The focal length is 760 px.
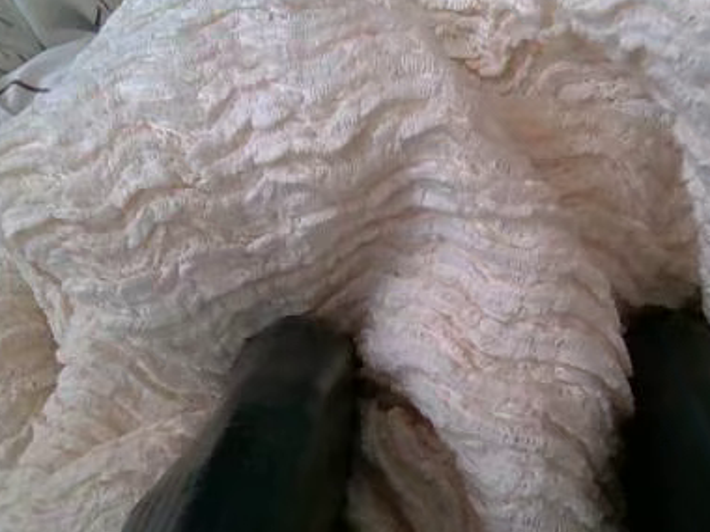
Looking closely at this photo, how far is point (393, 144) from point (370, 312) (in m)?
0.02

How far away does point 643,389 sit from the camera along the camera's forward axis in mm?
74

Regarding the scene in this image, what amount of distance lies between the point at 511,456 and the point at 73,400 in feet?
0.18

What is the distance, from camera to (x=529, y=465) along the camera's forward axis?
0.07 meters

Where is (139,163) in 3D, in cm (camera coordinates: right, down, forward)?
(-2.2, -1.1, 8.2)

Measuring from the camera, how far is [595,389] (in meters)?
0.07

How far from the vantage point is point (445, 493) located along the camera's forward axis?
74 mm

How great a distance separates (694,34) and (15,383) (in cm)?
9.0

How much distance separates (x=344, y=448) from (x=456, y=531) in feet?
0.04

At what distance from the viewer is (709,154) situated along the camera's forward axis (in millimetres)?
70

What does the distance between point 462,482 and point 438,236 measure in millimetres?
26

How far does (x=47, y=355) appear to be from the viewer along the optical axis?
103 millimetres

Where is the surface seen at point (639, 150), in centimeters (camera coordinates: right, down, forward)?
(3.1, -1.3, 8.1)

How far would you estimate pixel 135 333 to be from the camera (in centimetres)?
8.9

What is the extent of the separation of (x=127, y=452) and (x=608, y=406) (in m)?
0.06

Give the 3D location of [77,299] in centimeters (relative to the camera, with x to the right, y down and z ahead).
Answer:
(-3.2, 0.4, 9.1)

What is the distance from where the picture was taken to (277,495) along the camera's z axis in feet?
0.20

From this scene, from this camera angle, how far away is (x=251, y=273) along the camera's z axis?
0.09 m
